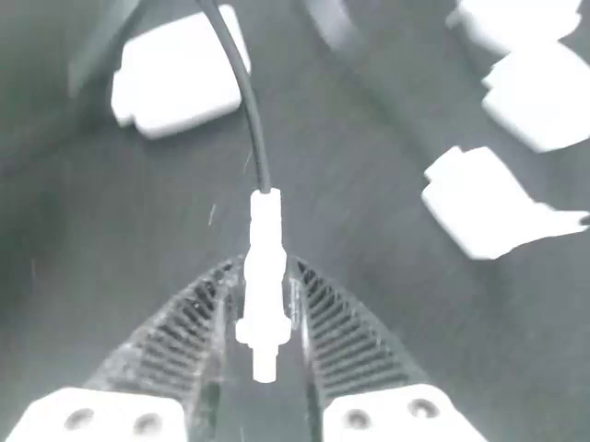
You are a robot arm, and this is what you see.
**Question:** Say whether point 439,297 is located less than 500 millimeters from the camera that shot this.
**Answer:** Yes

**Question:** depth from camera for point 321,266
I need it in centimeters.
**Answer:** ~21.5 centimeters

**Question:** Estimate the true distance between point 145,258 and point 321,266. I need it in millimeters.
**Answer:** ~87 millimeters

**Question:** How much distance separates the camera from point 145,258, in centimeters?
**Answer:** ~20.1 centimeters

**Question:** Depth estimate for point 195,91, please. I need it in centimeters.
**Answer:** ~18.9 centimeters

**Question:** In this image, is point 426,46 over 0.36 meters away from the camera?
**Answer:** No

